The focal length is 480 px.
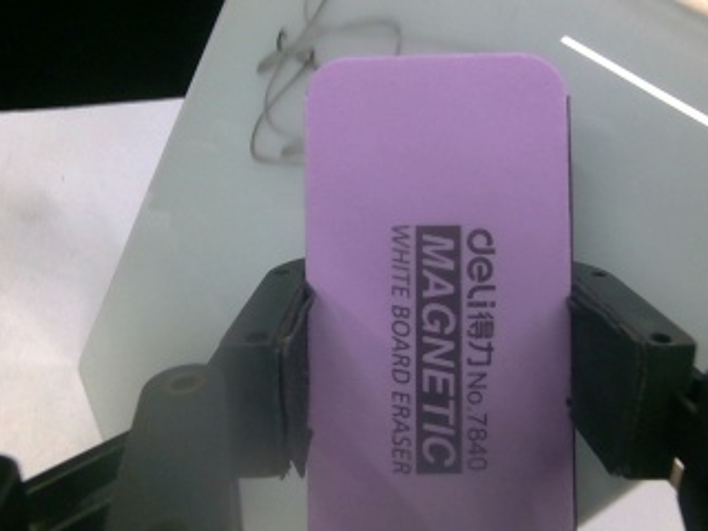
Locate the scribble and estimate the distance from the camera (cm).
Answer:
(293,85), 16.8 cm

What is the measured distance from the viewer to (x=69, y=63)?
3.470 feet

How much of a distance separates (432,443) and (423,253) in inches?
1.38

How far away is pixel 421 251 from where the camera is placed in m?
0.087

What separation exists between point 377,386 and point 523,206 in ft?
0.138

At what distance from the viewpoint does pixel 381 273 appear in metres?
0.089

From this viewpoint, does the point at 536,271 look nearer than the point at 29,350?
Yes

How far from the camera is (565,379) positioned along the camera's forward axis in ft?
0.275

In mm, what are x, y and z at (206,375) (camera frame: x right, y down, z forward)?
(-21, 16, 71)

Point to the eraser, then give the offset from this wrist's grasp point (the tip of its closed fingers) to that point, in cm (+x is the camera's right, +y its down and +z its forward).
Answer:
(436,275), offset (-0.2, -0.5, -2.4)

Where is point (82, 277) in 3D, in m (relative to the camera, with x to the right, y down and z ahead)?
(-0.188, 0.009, 0.349)

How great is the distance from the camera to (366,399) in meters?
0.089

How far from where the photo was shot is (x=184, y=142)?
0.214 metres

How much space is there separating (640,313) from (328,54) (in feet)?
0.413

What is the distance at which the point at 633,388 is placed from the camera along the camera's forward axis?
0.222 feet

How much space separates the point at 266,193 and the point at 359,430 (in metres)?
0.110

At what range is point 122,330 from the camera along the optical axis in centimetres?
25.6

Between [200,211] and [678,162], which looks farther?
[200,211]

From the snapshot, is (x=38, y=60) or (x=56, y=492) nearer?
(x=56, y=492)
